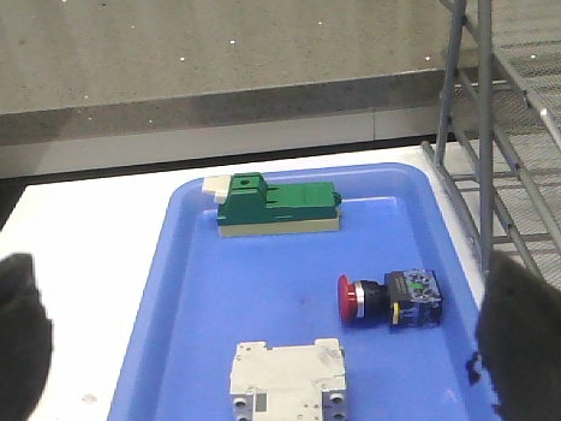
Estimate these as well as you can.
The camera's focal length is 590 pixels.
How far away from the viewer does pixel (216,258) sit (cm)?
It's 56 cm away.
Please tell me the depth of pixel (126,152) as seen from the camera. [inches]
Depth: 27 in.
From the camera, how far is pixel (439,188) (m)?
Roughly 0.61 m from the viewpoint.
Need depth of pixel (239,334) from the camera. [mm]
Maybe 480 mm.
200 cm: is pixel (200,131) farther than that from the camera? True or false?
False.
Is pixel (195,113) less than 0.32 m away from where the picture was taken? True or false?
False.
